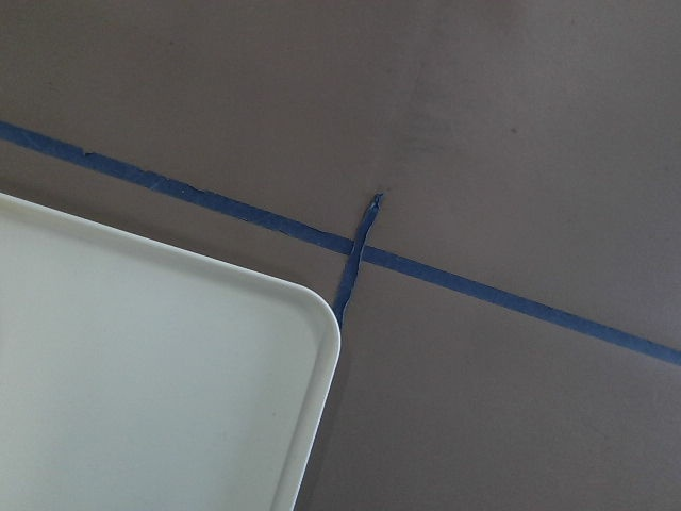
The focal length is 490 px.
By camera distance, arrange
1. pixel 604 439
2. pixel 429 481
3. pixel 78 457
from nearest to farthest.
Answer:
1. pixel 78 457
2. pixel 429 481
3. pixel 604 439

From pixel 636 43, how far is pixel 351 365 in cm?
30.5

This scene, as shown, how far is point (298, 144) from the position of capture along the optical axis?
0.303 meters

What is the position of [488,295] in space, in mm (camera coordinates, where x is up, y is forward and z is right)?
(-24, 322, 96)

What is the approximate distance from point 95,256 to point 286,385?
131 millimetres

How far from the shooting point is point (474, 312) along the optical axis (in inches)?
12.57

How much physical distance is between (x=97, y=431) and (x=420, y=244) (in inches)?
8.53

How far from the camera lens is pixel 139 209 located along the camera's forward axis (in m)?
0.284

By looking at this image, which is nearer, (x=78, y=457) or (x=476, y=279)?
(x=78, y=457)

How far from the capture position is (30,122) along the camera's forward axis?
27.5 cm

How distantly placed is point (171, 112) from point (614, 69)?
0.301m

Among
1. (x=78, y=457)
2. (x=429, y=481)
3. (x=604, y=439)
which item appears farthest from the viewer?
(x=604, y=439)

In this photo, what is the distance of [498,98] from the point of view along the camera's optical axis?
32.9 centimetres

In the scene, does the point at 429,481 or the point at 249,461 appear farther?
the point at 429,481

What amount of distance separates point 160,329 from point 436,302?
0.549 feet

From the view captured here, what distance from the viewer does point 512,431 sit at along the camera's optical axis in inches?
12.62

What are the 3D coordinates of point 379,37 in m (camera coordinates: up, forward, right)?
(0.141, 0.316, 0.024)

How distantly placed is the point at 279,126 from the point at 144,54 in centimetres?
8.7

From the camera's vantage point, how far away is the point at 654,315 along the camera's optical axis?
34.5 cm

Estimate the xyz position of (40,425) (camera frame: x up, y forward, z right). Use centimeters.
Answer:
(-9.1, 26.7, -16.3)

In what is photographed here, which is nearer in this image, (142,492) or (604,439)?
(142,492)

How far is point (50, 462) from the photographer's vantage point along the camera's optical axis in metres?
0.267

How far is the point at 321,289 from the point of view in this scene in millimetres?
301
